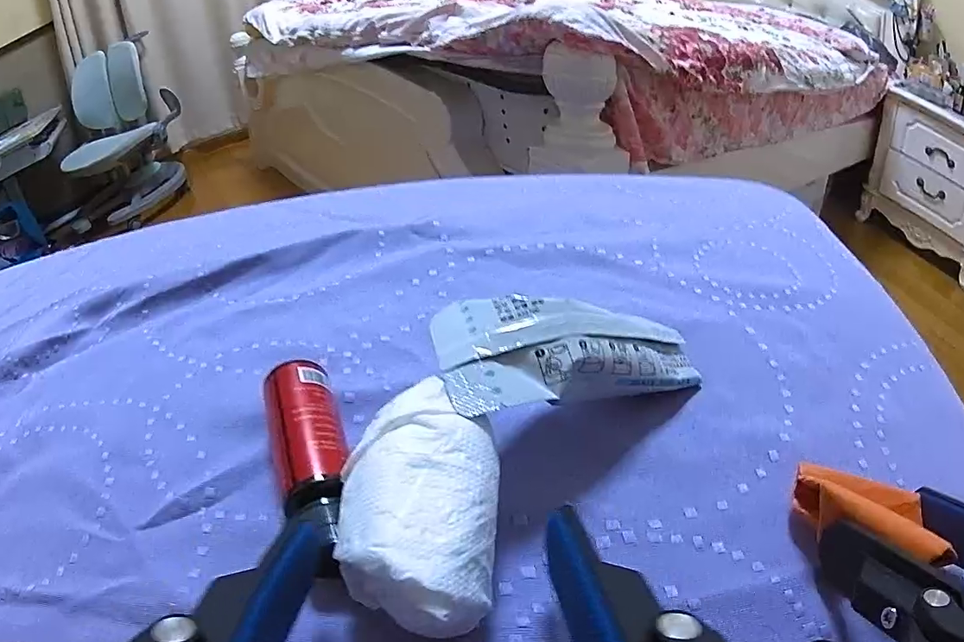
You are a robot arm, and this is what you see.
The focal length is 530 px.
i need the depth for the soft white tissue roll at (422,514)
10.7 cm
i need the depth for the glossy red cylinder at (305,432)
15.1 cm
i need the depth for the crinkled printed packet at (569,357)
13.6 cm
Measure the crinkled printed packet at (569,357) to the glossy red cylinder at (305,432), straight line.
7.7 cm
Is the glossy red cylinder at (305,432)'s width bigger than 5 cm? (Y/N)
N
